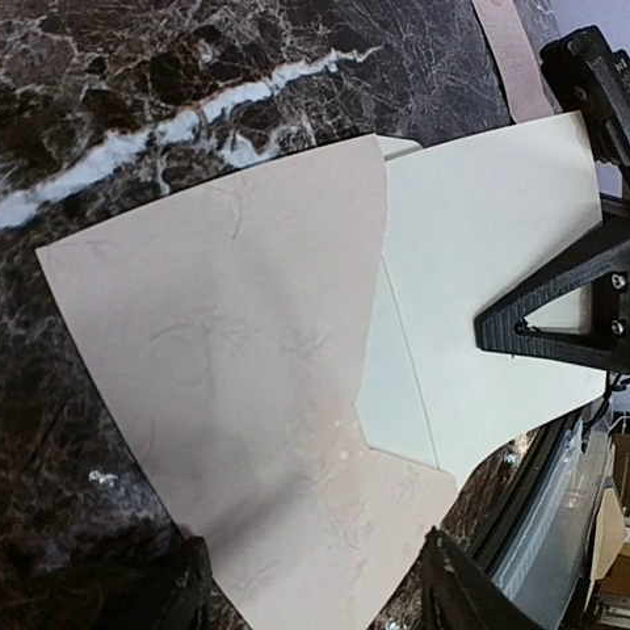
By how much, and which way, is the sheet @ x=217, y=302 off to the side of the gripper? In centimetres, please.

2.3 cm left.

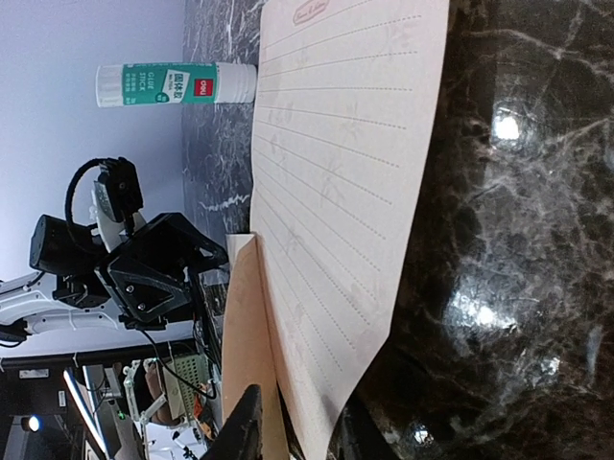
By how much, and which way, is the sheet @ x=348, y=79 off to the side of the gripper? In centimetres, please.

1.5 cm right.

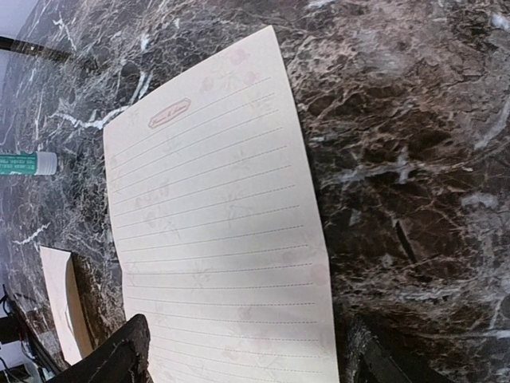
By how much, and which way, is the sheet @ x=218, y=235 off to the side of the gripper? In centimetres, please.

1.4 cm left.

